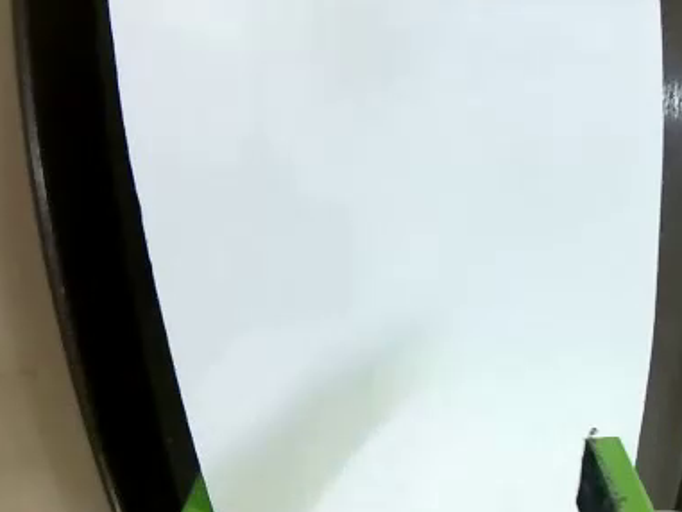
Question: What's the camera depth reading for point (323, 56)?
Answer: 16.5 cm

Question: Distance of point (333, 70) from the lens?
Answer: 16.7 cm

Question: Give me the depth of point (638, 212).
Answer: 23.4 cm

Question: How far away does point (142, 117) sit from the point where this was shot?
Answer: 14.9 cm

Question: Which sits in front relative to the camera, point (272, 119) or point (679, 43)?
Answer: Point (272, 119)

Question: Checking: how far is point (432, 502) from point (272, 119)?
Answer: 14.8 cm

